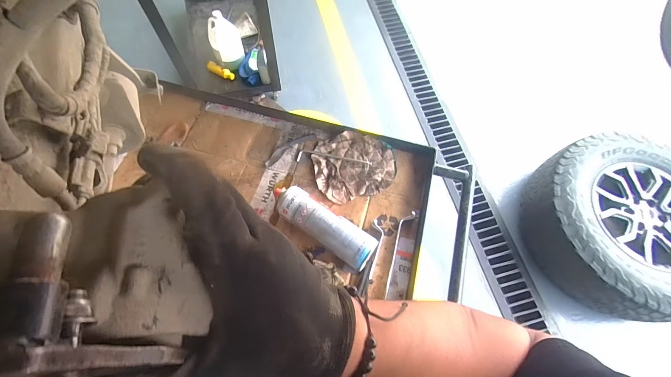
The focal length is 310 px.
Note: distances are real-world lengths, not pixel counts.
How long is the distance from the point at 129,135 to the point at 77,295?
1.119 feet

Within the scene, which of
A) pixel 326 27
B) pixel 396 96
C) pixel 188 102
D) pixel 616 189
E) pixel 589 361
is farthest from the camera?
pixel 326 27

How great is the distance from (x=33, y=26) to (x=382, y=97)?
1668mm

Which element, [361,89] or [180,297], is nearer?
[180,297]

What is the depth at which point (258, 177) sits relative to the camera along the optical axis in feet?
2.218

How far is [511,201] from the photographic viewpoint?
1.457 meters

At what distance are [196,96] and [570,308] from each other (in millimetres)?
1578

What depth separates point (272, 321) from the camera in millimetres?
154

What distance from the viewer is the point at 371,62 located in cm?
181.6

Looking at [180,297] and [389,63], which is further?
[389,63]

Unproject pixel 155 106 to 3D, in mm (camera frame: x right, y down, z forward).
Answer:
(-430, -195, 750)

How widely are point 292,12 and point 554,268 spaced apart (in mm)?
1868

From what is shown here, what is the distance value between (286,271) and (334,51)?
1913 millimetres

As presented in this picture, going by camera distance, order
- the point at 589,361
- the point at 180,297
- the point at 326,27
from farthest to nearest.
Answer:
the point at 326,27
the point at 589,361
the point at 180,297

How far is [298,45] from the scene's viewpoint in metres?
1.774

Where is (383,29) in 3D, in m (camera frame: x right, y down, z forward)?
(0.299, -0.994, 1.966)

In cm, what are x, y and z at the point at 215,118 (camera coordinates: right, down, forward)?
(-27.6, -16.2, 72.5)

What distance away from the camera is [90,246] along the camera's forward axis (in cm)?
14.6

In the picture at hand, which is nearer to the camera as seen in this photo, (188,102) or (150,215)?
(150,215)

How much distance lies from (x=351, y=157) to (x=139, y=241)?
1.823 feet

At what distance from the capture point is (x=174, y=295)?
14.4cm

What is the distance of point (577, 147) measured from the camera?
1337mm

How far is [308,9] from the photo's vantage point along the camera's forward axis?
195.7 cm
